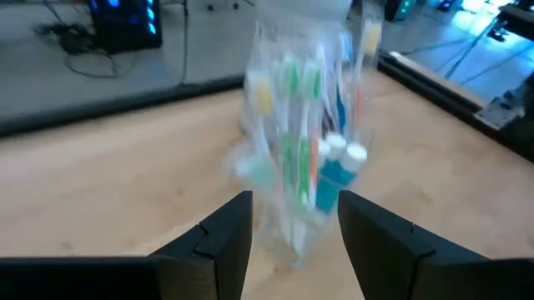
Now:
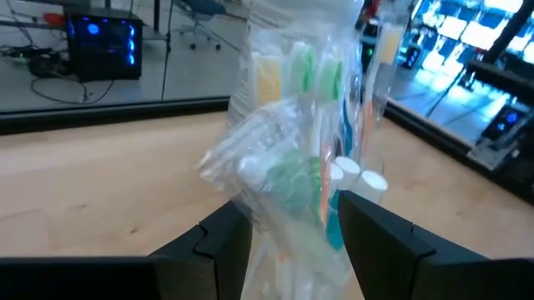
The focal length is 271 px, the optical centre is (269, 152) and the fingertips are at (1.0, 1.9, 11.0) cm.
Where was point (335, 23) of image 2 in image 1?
[321, 25]
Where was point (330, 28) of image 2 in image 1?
[318, 30]
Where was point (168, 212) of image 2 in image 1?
[202, 180]
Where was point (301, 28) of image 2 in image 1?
[289, 40]
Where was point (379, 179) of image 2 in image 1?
[361, 152]
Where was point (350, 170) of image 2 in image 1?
[338, 145]
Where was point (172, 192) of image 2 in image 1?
[204, 164]
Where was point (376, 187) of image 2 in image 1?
[358, 158]
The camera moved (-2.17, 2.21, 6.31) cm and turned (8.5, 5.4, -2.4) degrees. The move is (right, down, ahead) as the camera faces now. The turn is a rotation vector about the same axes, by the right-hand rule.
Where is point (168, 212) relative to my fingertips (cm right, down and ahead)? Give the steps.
Match in image 1: (202, 180)
Lens distortion: small
With the camera's turn undone = (202, 180) rotated by (-8.5, -5.4, 2.4) degrees = (170, 219)
Parallax in y = 219 − 212 = 7 px, too small to triangulate
Depth by eye ≈ 25.3 cm
Right of the camera = (x − centre x) × depth ÷ focal length = (168 − 269) × 25.3 ÷ 271 = -9.4 cm
Down from the camera = (y − centre y) × depth ÷ focal length = (212 − 152) × 25.3 ÷ 271 = 5.6 cm
From the fingertips = (right, down, depth) − fingertips = (-9.4, 5.6, 25.3) − (1.0, 1.9, 11.0) = (-10.4, 3.7, 14.3) cm
Would closing now pinch that exact spot? no
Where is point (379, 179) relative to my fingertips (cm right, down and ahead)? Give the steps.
Match in image 1: (361, 152)
Lens distortion: small
With the camera's turn undone = (361, 152) rotated by (-8.5, -5.4, 2.4) degrees = (333, 195)
Parallax in x = 333 − 379 = -46 px
Pixels from centre = 333 − 269 = 64 px
Depth = (focal length × move right − pixels from centre × move ahead) ÷ parallax = (271 × (-2.17) − 64 × 6.31) ÷ (-46) = (-588.07 − 403.84) ÷ (-46) = -991.91 ÷ (-46) = 21.6 cm
Right of the camera = (x − centre x) × depth ÷ focal length = (379 − 269) × 21.6 ÷ 271 = 8.8 cm
Down from the camera = (y − centre y) × depth ÷ focal length = (179 − 152) × 21.6 ÷ 271 = 2.2 cm
From the fingertips = (right, down, depth) − fingertips = (8.8, 2.2, 21.6) − (1.0, 1.9, 11.0) = (7.8, 0.3, 10.6) cm
Would closing now pinch that exact spot? no
